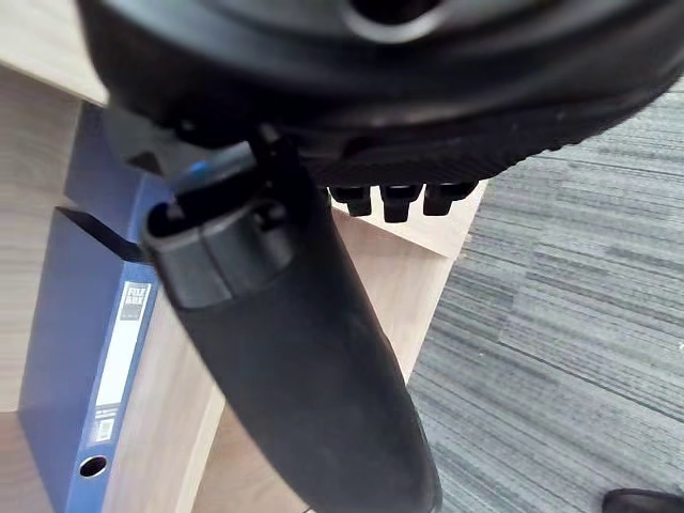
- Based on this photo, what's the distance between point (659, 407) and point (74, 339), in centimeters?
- approximately 71.9 cm
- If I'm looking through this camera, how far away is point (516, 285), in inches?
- approximately 21.7 in
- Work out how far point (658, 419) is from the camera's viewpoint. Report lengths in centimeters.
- approximately 43.6 cm
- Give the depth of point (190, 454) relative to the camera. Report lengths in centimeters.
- approximately 25.9 cm
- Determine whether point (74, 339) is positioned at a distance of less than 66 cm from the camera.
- yep
